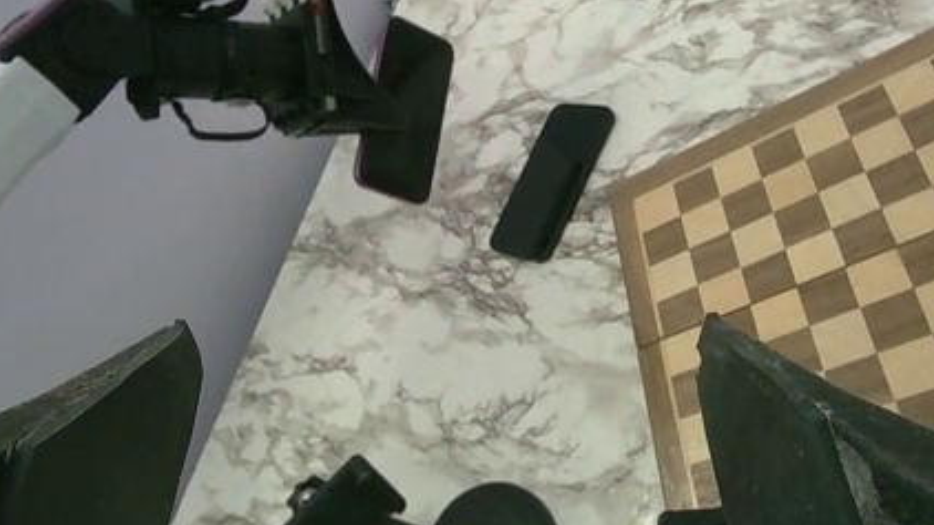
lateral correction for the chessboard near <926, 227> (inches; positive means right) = 10.4
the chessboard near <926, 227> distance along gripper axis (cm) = 24.1
